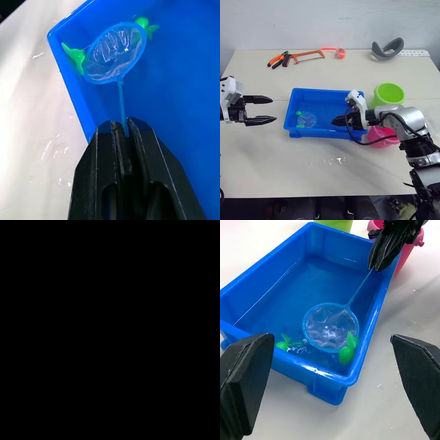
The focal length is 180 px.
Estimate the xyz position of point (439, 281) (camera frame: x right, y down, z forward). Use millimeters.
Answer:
(259, -114, 426)

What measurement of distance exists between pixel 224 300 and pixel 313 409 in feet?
0.59

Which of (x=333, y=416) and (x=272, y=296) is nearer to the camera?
(x=333, y=416)

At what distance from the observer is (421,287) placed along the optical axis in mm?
404

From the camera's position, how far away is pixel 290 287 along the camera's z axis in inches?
13.50

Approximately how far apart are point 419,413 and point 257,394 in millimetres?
68

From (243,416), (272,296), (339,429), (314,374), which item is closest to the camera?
(243,416)

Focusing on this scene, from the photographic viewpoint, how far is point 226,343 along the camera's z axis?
241mm

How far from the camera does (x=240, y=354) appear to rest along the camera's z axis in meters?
0.07

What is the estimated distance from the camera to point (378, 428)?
0.717ft

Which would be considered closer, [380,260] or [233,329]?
[233,329]

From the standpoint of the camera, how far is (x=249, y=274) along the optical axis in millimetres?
251

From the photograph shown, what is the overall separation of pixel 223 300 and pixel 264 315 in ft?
0.23

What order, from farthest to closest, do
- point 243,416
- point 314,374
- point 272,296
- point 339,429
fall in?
1. point 272,296
2. point 339,429
3. point 314,374
4. point 243,416

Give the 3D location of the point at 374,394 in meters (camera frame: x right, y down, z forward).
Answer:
(0.059, 0.087, 0.242)

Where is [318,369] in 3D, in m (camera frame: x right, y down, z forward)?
(-0.011, 0.037, 0.169)

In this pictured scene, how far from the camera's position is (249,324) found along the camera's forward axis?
27.2 cm

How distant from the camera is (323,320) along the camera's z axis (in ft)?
0.74

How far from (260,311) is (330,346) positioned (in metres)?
0.14

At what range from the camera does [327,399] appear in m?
0.23

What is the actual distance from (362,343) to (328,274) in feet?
0.78

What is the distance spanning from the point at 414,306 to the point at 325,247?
21.6cm

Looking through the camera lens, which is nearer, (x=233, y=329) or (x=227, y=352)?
(x=227, y=352)
